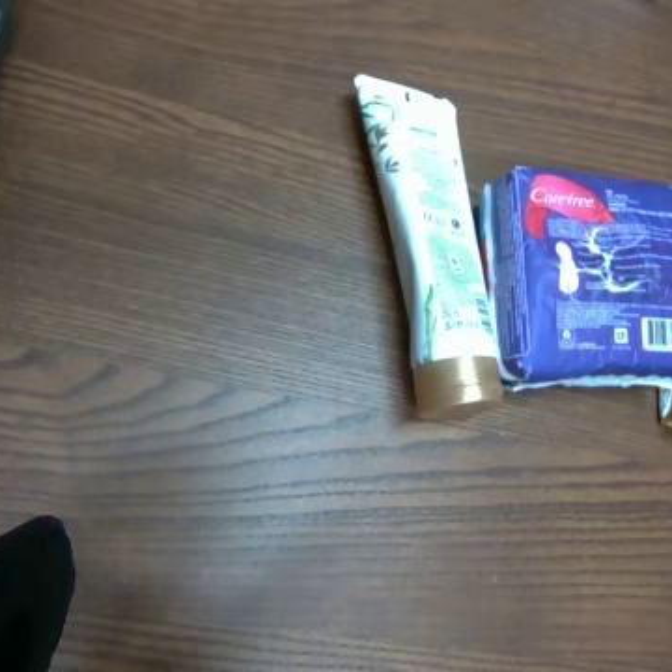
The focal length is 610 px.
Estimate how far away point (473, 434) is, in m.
0.361
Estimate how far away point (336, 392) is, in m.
0.345
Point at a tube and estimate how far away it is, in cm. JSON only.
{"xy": [407, 118], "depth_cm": 36.7}
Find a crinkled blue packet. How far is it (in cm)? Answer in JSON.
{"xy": [587, 232], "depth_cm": 34.8}
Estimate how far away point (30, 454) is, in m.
0.297
